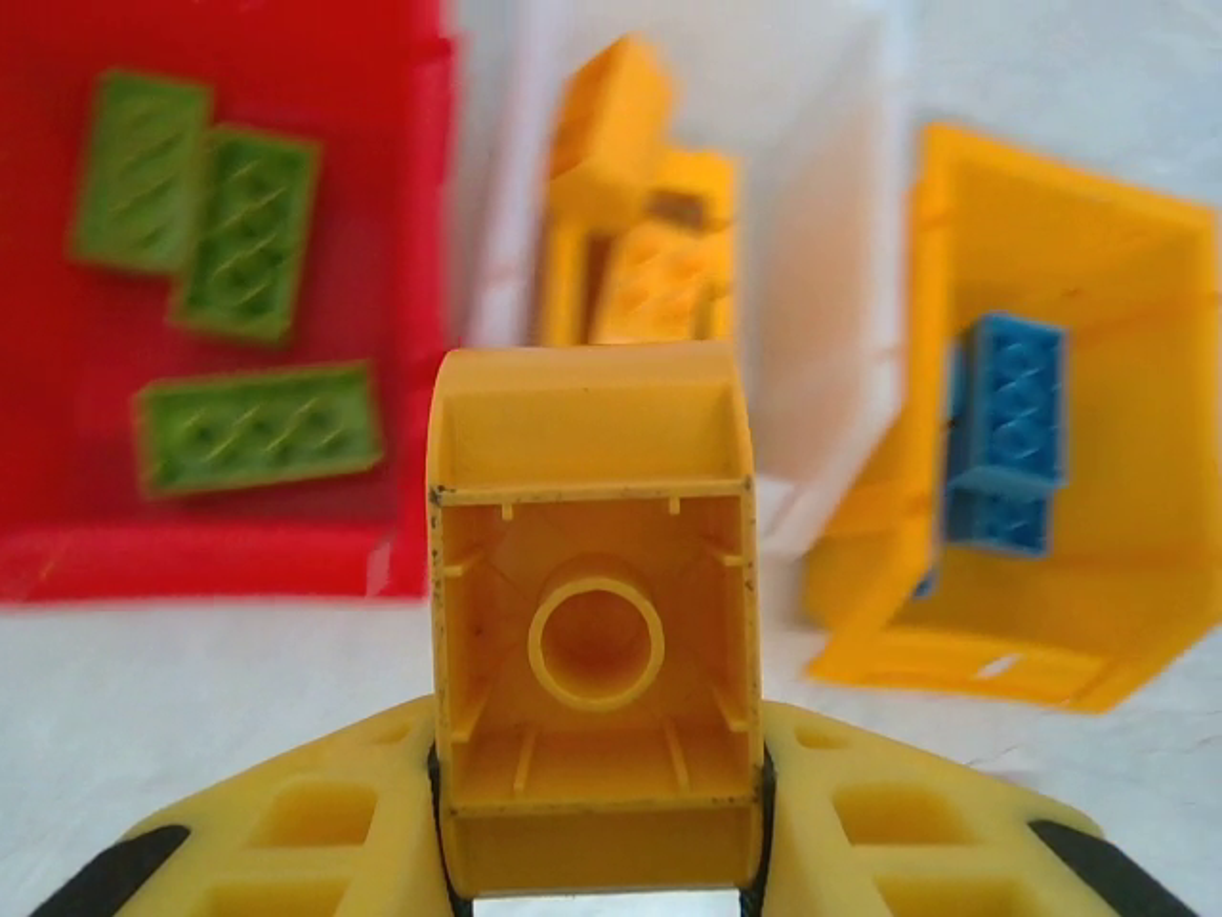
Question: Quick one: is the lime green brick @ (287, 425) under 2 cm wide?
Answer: no

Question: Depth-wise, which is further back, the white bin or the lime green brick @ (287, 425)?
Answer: the white bin

